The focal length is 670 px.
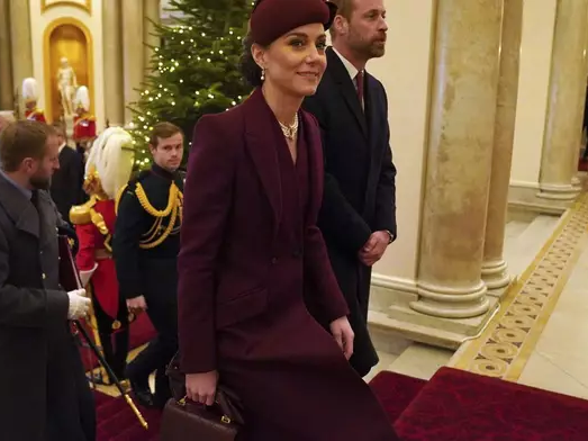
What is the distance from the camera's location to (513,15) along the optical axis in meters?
4.94

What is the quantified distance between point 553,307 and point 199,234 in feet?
13.4

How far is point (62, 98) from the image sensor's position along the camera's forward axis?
1558cm

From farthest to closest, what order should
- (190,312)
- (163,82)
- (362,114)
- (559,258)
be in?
(559,258), (163,82), (362,114), (190,312)

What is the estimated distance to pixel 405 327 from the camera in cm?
438

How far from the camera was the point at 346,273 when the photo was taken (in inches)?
97.5

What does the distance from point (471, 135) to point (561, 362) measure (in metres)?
1.47

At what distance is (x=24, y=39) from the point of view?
14.1 meters

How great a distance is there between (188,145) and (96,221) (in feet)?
4.43

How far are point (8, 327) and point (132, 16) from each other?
14.5 meters

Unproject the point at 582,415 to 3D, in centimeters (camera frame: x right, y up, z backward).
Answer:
(139, -94, -325)

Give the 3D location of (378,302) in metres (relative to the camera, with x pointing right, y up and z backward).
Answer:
(0.58, -0.56, -4.61)

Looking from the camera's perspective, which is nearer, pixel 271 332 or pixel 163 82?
pixel 271 332

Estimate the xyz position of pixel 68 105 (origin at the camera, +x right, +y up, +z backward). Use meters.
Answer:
(-5.28, 2.69, -15.64)

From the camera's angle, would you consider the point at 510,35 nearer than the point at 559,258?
Yes

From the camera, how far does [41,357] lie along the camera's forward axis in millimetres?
2348

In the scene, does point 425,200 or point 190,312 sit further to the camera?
point 425,200

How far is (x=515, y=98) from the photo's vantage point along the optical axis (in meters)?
5.05

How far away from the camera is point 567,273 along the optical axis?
602 centimetres

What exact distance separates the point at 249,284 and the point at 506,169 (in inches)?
151

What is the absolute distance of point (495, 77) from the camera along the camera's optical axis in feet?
13.8

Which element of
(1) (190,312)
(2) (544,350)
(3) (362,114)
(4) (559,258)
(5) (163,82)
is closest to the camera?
(1) (190,312)

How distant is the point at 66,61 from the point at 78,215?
516 inches
